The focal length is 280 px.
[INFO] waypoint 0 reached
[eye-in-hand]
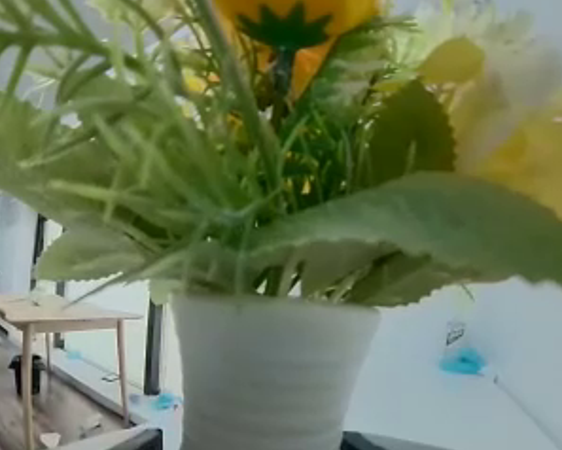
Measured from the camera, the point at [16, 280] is 2.37 m away.
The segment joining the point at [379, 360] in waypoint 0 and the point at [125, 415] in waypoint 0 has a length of 1.42 m.
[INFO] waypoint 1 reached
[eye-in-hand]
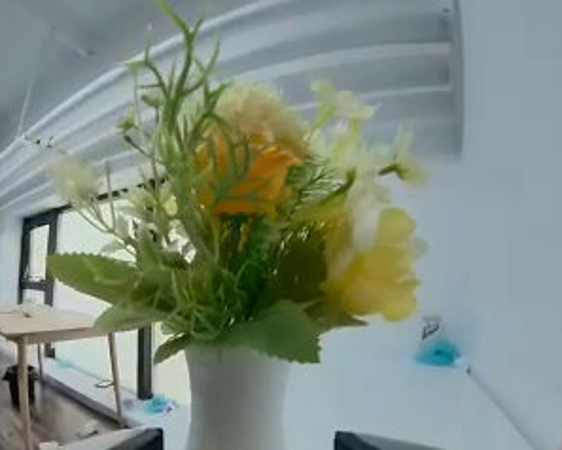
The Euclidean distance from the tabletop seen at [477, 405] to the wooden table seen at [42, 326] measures 1.70 m.
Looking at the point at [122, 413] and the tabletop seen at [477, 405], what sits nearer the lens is the tabletop seen at [477, 405].
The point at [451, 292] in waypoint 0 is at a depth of 0.87 m.
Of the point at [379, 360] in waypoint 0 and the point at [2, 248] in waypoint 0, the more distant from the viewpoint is the point at [2, 248] in waypoint 0.
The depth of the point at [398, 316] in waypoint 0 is 0.93 m.
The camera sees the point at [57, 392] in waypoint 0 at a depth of 1.41 m.
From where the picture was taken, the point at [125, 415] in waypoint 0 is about 1.23 m away.
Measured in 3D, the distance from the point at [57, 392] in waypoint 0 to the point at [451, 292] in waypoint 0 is 2.38 m.
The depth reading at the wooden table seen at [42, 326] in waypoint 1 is 1.06 m.
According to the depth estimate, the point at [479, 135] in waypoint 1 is 0.78 m from the camera.
